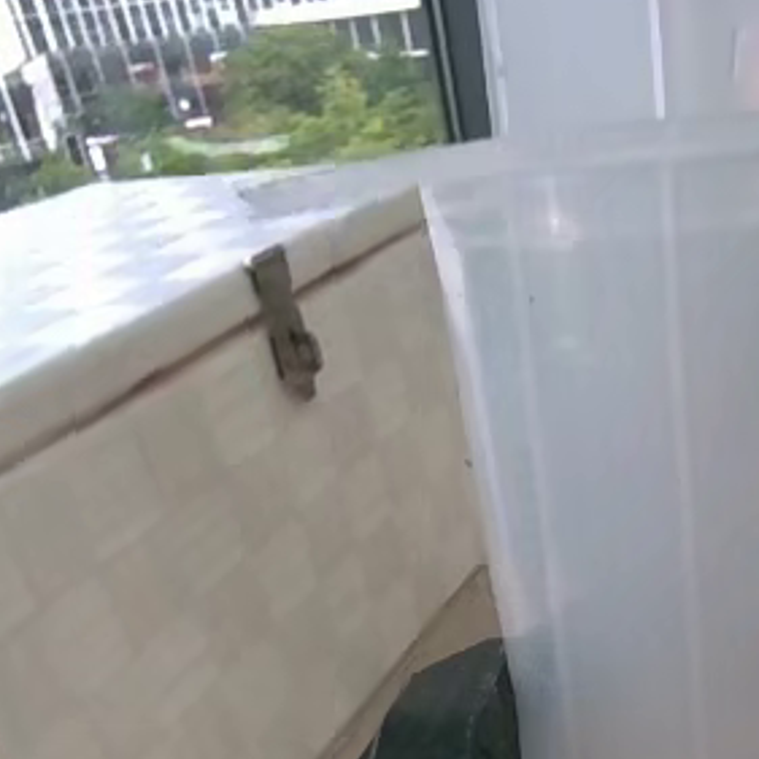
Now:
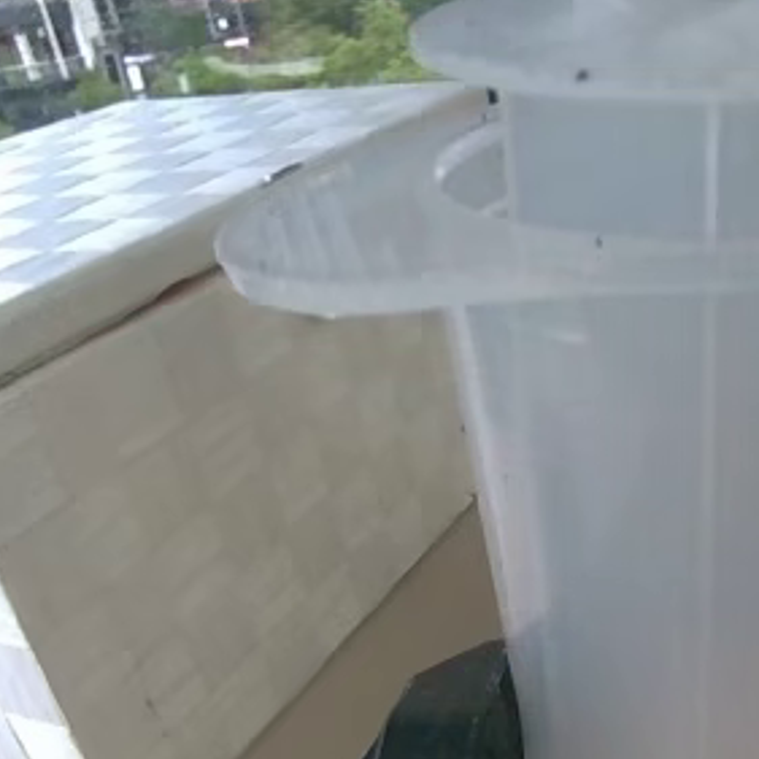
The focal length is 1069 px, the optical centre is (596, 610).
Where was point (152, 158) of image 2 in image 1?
[123, 242]
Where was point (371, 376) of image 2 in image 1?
[358, 461]
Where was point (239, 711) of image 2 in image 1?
out of view
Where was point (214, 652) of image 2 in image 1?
out of view
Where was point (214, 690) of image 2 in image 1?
out of view
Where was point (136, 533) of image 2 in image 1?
[113, 641]
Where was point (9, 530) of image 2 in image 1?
out of view
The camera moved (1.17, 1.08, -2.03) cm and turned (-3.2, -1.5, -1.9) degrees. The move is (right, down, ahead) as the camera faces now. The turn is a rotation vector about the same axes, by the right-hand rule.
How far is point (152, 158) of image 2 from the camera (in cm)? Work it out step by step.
Match in image 1: (123, 242)
Lens distortion: too large to triangulate
Depth ≈ 39.7 cm
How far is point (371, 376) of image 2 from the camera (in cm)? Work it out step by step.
Match in image 1: (358, 461)
Lens distortion: small
With the camera's turn undone = (358, 461) rotated by (3.2, 1.5, 1.9) degrees = (391, 393)
Parallax in x = 391 − 371 = 20 px
Pixels from centre = 391 − 596 = -205 px
Depth = (focal length × move right − pixels from centre × move ahead) / parallax = (1069 × 1.17 − (-205) × (-2.03)) / 20 = (1250.73 − 416.15) / 20 = 834.58 / 20 = 41.7 cm
